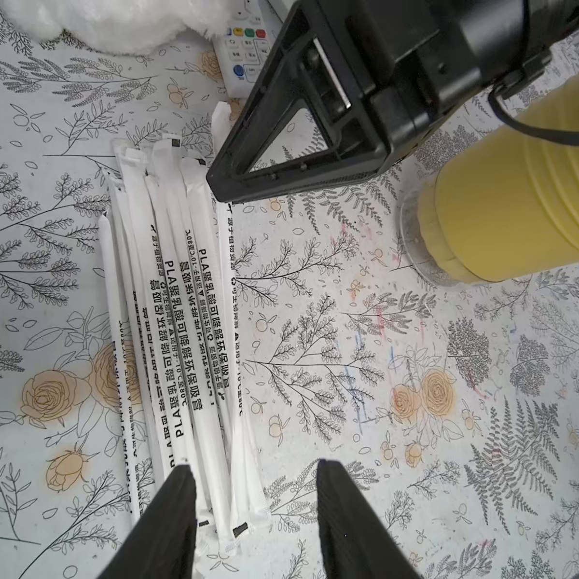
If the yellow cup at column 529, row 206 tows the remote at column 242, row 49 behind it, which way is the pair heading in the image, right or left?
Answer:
right
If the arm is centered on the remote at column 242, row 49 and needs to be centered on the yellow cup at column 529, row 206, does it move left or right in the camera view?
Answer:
right
